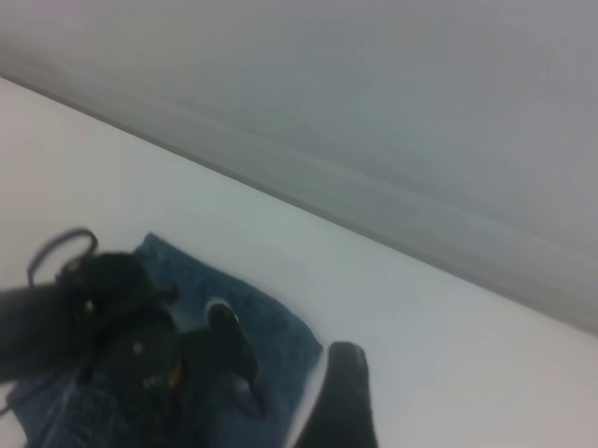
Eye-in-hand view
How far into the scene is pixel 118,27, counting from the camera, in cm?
72.2 centimetres.

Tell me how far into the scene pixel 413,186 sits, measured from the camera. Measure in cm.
71.4 centimetres.

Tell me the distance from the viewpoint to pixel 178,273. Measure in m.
0.690 metres.

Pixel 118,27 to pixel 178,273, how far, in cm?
32.0 centimetres.

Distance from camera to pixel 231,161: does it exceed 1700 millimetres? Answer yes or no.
No.

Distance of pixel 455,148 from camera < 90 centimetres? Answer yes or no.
Yes.

